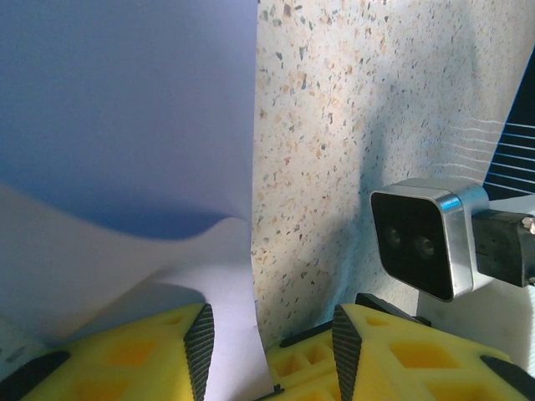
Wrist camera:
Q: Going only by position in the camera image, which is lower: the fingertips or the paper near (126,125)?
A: the fingertips
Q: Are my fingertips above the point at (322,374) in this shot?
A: yes
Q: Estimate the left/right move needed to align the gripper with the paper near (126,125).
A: left by 29 mm
